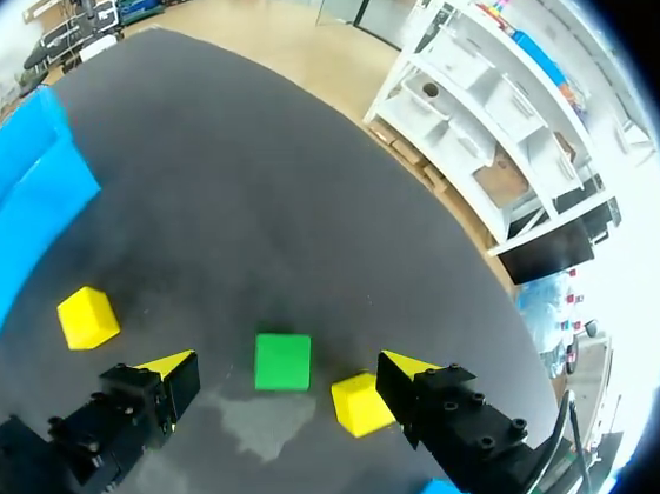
Measured from the camera, the yellow cube @ (364, 404) is 12.4 cm away.
To fit around the green cube @ (281, 361), the fingers should spread 3.0 cm.
The vector from the yellow cube @ (364, 404) to the green cube @ (281, 361) has a length of 5.4 cm.
